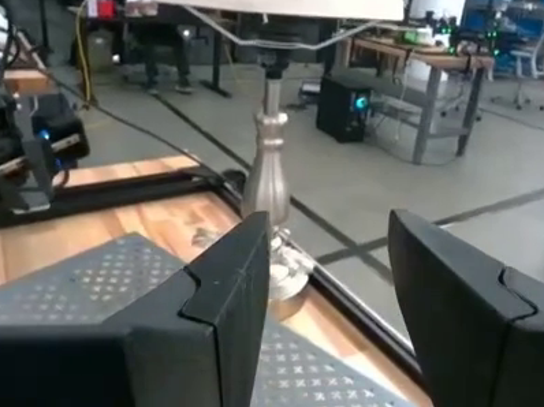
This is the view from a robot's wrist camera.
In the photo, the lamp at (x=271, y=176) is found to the left of the gripper.
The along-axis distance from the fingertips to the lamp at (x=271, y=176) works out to 390 mm.
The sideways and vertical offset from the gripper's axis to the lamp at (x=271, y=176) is 41 mm left and 148 mm down.
